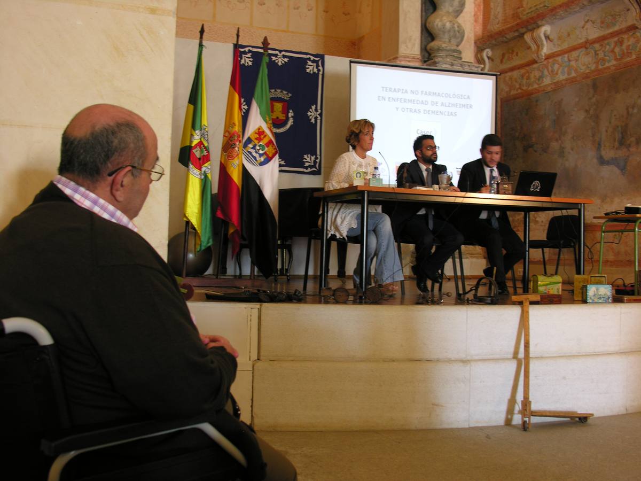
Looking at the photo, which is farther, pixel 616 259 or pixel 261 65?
pixel 616 259

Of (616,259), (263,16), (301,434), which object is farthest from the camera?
(263,16)

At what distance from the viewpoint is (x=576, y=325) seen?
369 cm

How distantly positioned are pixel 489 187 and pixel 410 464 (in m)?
2.60

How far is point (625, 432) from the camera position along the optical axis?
333cm

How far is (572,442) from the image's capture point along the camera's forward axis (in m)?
3.09

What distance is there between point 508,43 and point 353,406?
6.77 metres

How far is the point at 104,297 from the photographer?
1168 millimetres

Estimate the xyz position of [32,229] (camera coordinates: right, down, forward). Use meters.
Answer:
(-0.59, -0.02, 1.23)

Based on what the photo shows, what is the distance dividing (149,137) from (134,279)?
0.42 meters

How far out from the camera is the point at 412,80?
272 inches

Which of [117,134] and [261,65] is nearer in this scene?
[117,134]

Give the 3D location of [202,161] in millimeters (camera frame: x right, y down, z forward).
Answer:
(-984, -663, 5043)

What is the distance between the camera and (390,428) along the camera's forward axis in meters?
3.24

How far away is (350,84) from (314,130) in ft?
2.35

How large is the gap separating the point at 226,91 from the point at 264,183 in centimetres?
214

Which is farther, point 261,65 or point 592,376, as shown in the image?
point 261,65

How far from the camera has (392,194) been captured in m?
4.13

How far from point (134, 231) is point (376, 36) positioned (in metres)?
8.66

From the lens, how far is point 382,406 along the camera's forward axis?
10.6 feet

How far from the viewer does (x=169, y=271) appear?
1.33 meters

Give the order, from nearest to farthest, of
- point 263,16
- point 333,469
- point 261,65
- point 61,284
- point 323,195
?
point 61,284
point 333,469
point 323,195
point 261,65
point 263,16

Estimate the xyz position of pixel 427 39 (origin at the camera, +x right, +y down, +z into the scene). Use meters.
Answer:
(1.36, -2.55, 7.68)
